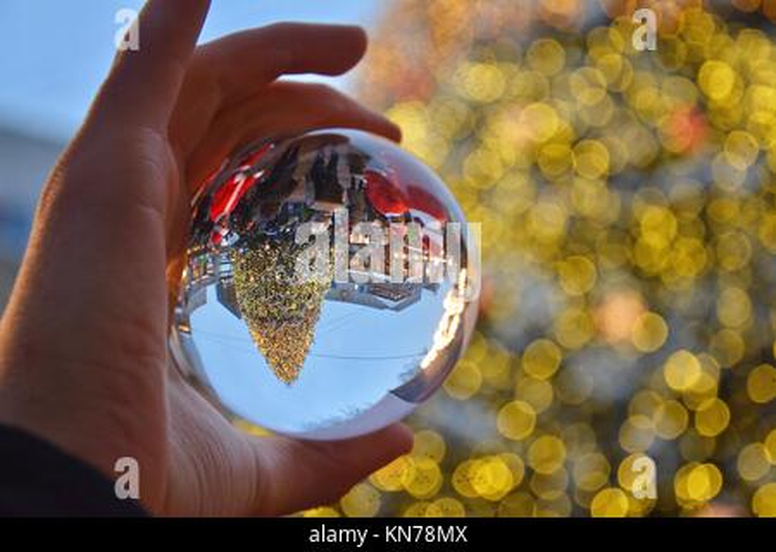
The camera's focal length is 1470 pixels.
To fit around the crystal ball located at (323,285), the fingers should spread 8.0 centimetres.
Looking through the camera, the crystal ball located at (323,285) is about 36.6 centimetres away.
